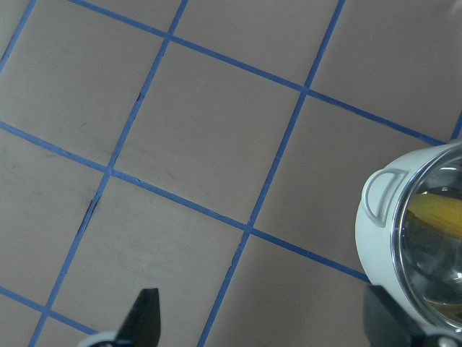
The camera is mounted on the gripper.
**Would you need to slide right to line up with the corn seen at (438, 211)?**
Yep.

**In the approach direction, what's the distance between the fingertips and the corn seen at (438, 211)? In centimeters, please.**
27cm.

